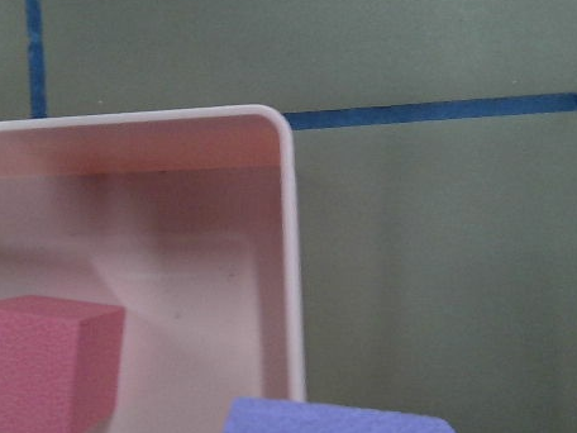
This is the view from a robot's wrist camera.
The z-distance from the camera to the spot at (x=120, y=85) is 34.9 cm.
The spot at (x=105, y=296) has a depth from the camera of 34.3 cm.
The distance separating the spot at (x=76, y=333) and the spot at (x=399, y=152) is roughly 19.4 cm.
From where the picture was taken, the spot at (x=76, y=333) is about 28.0 cm away.
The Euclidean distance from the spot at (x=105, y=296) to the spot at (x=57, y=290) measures 3.0 cm.
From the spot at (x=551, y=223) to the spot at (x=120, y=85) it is 25.6 cm.
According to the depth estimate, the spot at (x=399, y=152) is 32.8 cm from the camera.
